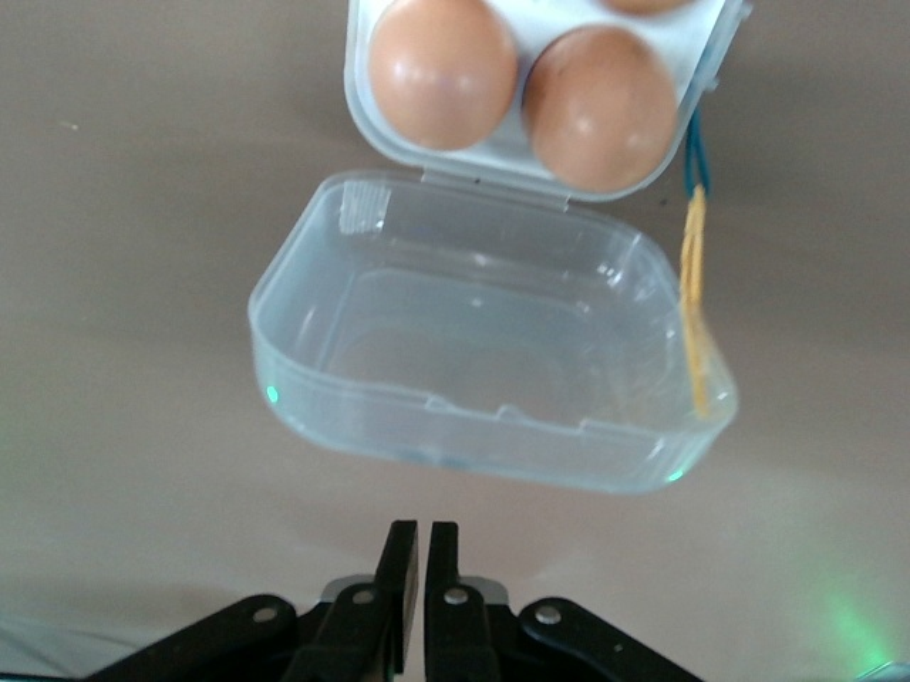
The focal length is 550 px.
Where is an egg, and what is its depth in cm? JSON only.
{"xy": [444, 56], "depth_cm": 14.3}
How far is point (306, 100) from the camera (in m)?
0.20
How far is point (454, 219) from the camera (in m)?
0.19
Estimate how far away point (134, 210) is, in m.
0.23
